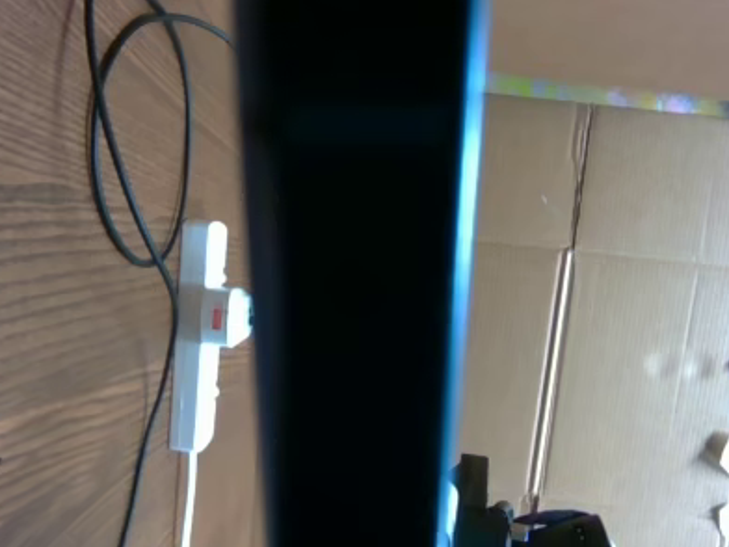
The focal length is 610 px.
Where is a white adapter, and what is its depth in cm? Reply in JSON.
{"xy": [212, 304], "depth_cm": 50.8}
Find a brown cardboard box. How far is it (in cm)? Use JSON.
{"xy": [707, 248], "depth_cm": 87.7}
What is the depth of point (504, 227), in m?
0.898
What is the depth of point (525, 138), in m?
0.881
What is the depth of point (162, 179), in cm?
46.1
